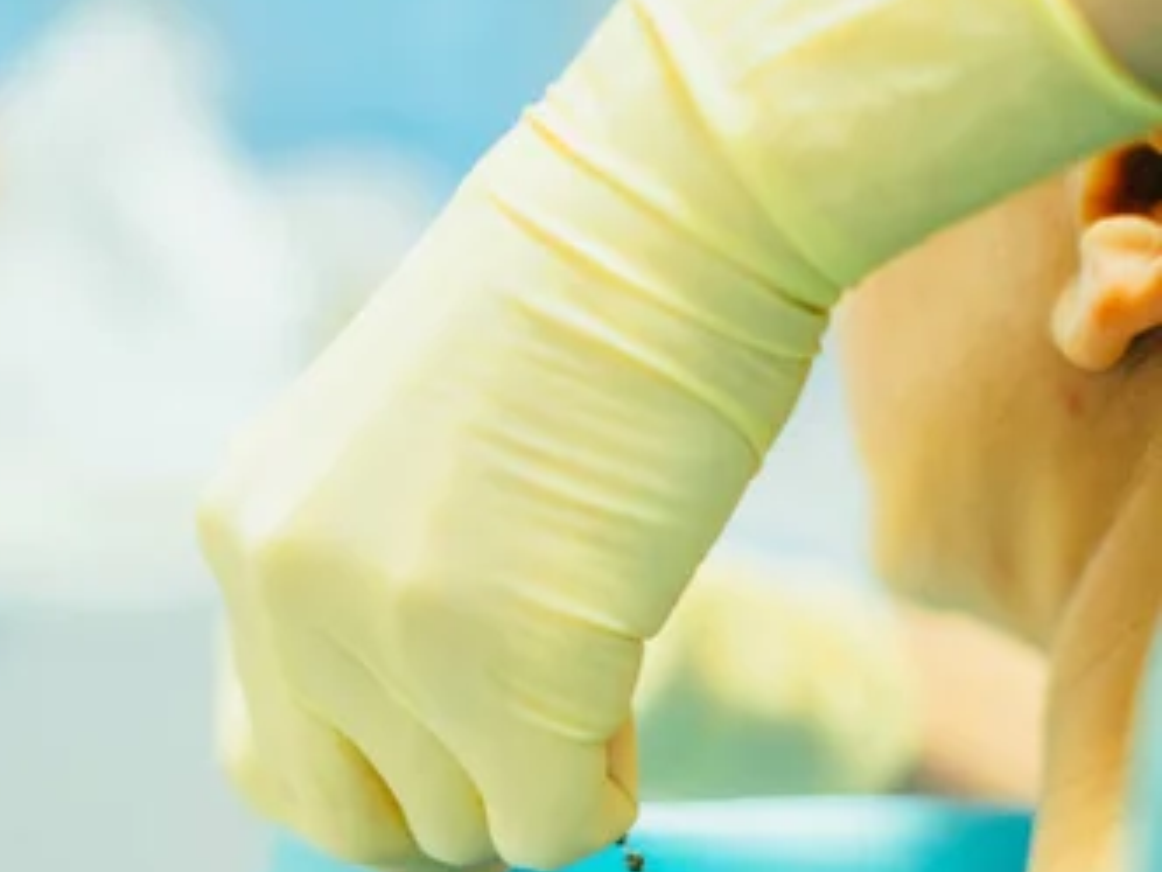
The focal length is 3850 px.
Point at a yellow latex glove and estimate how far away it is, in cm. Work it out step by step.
Pixel: (778, 688)
Edge pixels: (638, 698), (915, 677)
Size in pixels = sqrt((915 - 638)^2 + (698 - 677)^2) = 278 px
Actual size: about 5.6 cm
Depth = focal length * actual size / size in pixels = 3850 * 5.6 / 278 = 77.6 cm
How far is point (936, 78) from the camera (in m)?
0.510
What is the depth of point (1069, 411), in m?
0.608
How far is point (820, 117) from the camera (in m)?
0.516
